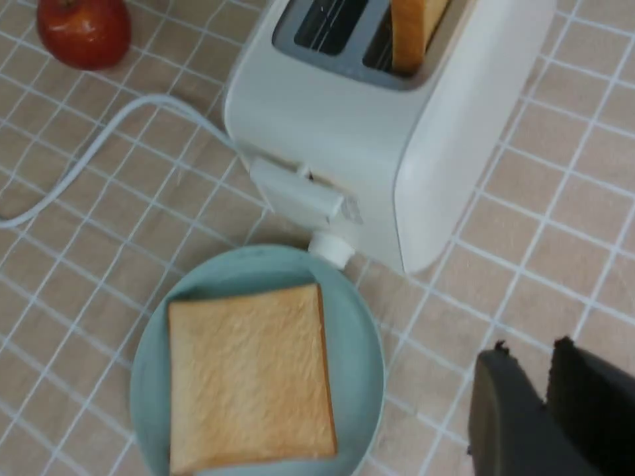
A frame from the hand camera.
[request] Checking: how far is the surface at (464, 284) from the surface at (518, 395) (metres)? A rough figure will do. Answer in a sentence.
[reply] It's about 0.35 metres.
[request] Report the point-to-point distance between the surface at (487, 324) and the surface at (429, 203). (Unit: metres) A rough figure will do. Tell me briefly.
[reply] ~0.14 metres
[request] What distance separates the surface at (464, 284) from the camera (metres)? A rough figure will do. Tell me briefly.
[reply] Somewhere near 0.44 metres.
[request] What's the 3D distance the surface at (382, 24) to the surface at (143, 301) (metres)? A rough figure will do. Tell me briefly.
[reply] Just about 0.29 metres.
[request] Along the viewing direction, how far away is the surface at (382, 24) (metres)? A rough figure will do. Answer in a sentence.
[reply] It's about 0.33 metres away.
